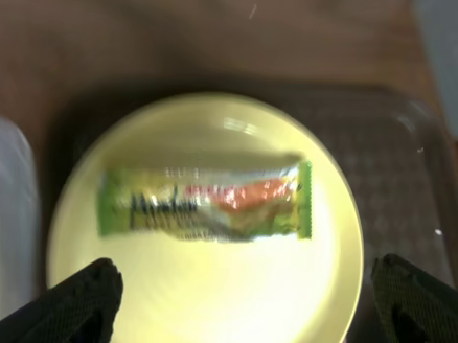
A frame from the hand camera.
Compared with the fingertips, the yellow plate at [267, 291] sits off to the side by 1.6 centimetres to the right.
Along the tool axis, the yellow plate sits beyond the tool tip by 8.5 centimetres.
